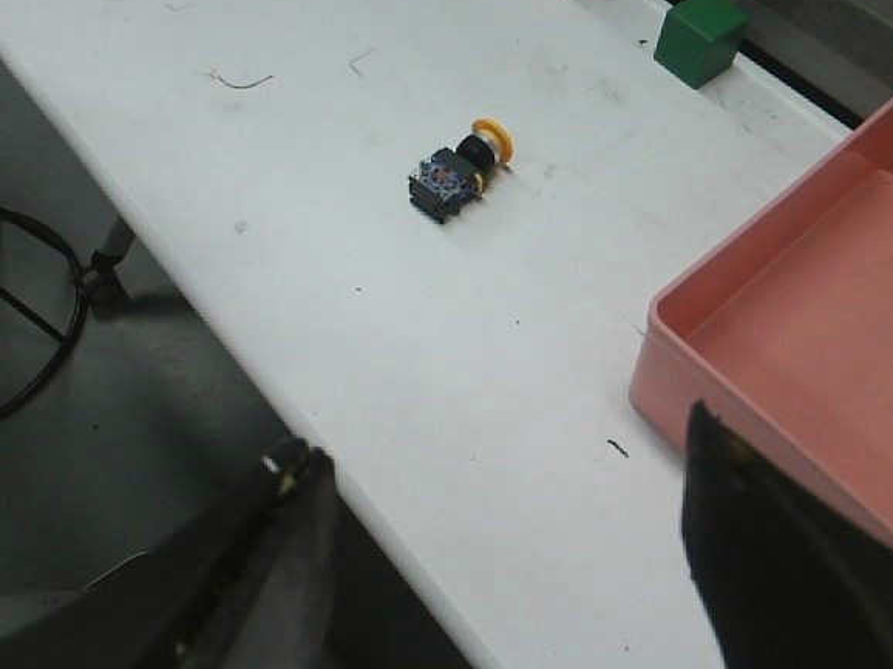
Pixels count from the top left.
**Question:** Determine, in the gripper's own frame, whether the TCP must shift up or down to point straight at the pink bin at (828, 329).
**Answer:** Down.

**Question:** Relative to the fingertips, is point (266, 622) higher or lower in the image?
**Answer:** Lower.

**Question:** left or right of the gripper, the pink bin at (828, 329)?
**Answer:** Right.

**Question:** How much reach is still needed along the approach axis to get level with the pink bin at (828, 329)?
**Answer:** 35.7 cm.

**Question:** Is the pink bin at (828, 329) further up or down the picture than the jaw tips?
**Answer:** Up.

